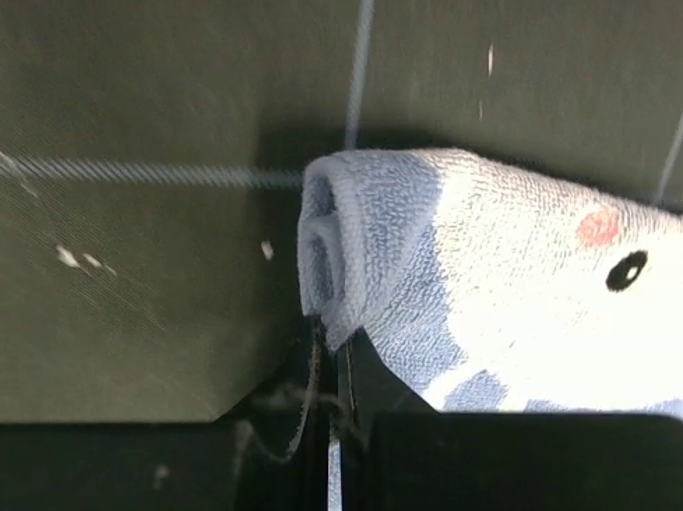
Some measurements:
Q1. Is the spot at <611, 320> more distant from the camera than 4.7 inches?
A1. yep

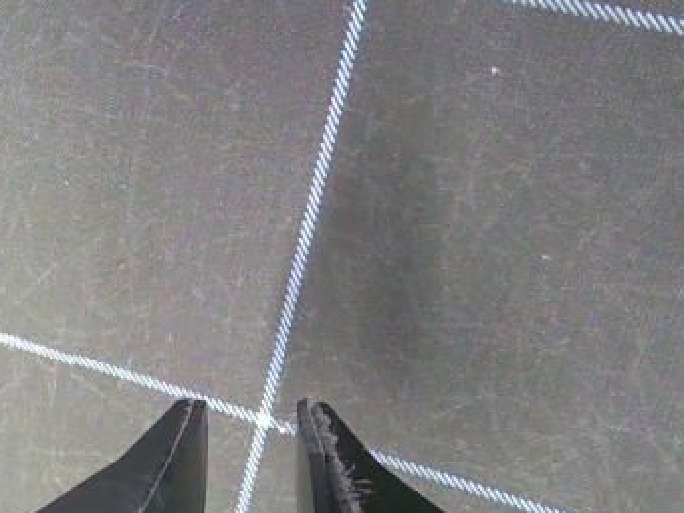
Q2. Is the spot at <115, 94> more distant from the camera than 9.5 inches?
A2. nope

